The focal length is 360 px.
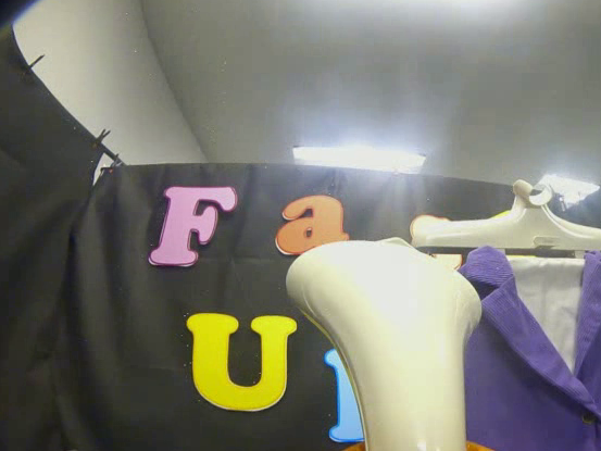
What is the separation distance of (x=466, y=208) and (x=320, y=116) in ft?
5.46

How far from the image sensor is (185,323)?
93.6cm

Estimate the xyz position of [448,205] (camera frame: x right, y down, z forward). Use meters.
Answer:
(0.518, -0.091, 1.194)

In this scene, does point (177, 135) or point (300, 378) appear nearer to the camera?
point (300, 378)

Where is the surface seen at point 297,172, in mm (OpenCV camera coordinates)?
(-19, -212, 1241)

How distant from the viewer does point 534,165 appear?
276.6cm

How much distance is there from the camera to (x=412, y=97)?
88.77 inches

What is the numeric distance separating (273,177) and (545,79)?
195.2cm

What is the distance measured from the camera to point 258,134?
2.73m

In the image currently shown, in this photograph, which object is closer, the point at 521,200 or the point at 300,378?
the point at 521,200

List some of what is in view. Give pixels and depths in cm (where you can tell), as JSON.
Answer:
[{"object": "white garment", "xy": [556, 300], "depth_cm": 36.9}, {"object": "garment steamer", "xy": [410, 391], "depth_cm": 10.0}, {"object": "pale hanger", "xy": [522, 230]}, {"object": "purple shirt", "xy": [581, 391], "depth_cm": 26.6}]

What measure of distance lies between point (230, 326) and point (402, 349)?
89.7cm

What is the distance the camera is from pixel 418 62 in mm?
1934

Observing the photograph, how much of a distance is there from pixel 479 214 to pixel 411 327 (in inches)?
48.37

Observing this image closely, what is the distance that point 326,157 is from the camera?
3.00m

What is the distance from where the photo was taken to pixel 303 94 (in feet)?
7.56

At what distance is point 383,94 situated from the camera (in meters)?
2.26

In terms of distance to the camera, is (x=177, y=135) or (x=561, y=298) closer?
(x=561, y=298)
